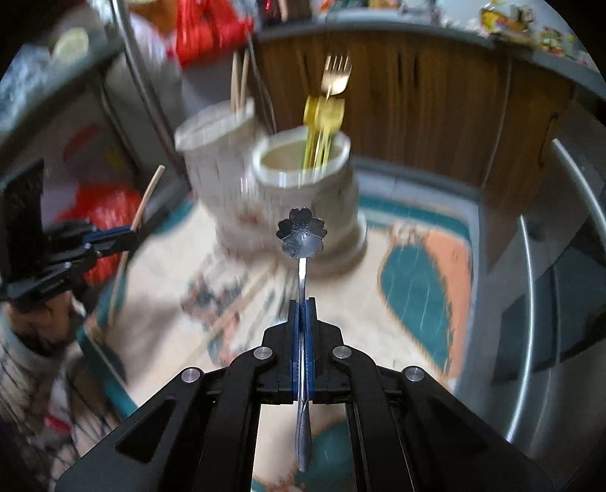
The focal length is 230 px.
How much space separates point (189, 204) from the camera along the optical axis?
36.5 cm

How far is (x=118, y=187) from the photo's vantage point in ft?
1.438

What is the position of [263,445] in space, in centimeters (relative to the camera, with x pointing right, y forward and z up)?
(-3.4, 14.7, -16.8)

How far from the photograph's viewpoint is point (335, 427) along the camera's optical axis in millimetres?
151

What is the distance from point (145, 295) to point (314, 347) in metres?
0.286

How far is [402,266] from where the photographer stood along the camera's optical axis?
23.2 cm

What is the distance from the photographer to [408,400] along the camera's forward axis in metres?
0.056

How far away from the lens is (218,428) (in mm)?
46

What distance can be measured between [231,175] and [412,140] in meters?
0.967

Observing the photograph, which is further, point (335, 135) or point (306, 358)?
point (335, 135)

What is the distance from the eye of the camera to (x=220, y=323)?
227 millimetres

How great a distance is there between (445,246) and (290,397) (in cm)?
24.4

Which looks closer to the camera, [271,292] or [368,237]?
[271,292]

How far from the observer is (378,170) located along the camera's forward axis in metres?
1.104

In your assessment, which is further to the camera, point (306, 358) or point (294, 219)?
point (294, 219)

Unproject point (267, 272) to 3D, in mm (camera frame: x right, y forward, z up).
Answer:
(-40, 259, -25)

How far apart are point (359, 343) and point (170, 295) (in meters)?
0.229

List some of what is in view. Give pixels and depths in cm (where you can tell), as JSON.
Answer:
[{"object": "holder", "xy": [242, 197], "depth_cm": 20.1}, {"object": "chopstick", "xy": [146, 200]}, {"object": "gold fork", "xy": [335, 74], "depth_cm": 17.1}, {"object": "dark metal spoon", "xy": [302, 235], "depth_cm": 12.8}, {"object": "mat", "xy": [170, 273], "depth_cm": 27.9}]
